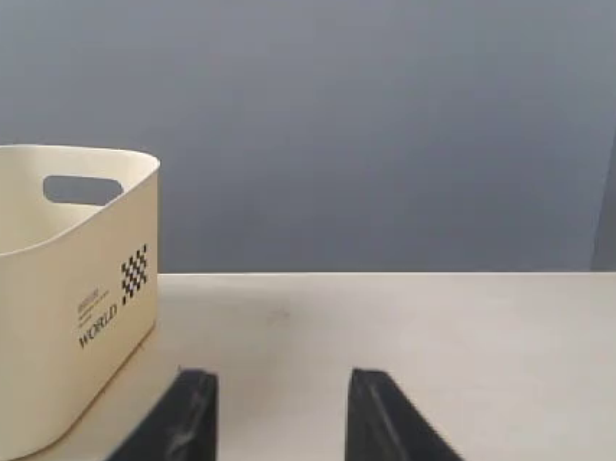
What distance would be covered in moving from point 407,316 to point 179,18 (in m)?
0.502

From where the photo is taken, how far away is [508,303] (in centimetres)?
64.8

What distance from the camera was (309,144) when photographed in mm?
958

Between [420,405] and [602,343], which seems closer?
[420,405]

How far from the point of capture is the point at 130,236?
1.686 ft

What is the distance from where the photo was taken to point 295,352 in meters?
0.567

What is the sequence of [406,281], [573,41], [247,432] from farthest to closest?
[573,41] > [406,281] > [247,432]

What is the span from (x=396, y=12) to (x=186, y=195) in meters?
0.369

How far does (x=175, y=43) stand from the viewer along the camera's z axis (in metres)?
0.906

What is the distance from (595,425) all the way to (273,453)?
8.47 inches

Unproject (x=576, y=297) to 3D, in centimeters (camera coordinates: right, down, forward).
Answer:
(24.5, 6.1, 66.1)

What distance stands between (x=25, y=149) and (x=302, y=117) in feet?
1.355

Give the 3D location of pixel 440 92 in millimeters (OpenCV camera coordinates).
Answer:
(173, -179, 933)

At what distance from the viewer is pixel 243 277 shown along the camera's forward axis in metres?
0.701

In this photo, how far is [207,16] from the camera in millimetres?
894

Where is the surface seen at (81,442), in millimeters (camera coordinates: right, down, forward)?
(-147, 138, 461)

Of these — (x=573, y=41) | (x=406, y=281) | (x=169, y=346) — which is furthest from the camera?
(x=573, y=41)

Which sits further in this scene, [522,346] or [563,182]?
[563,182]

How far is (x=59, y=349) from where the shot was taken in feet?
1.446

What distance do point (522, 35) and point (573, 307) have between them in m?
0.414

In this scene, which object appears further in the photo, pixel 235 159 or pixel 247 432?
pixel 235 159

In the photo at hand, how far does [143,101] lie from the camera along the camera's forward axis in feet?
3.065

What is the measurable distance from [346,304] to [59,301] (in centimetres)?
28.5
